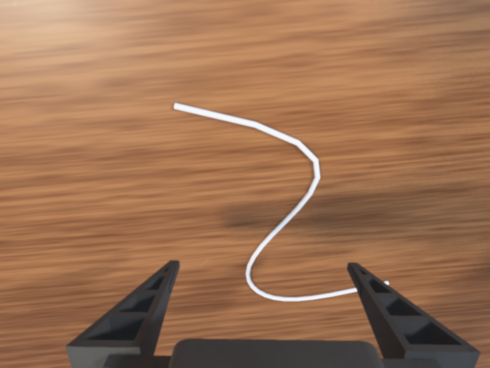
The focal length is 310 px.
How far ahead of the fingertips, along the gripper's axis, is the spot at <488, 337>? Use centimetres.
10.0 centimetres

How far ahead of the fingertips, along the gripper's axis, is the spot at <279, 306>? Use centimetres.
7.2 centimetres

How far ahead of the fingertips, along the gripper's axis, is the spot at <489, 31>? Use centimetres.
3.9 centimetres

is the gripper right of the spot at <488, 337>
no

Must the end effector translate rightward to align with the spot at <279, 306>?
yes

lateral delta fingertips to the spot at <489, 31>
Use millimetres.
119 millimetres right

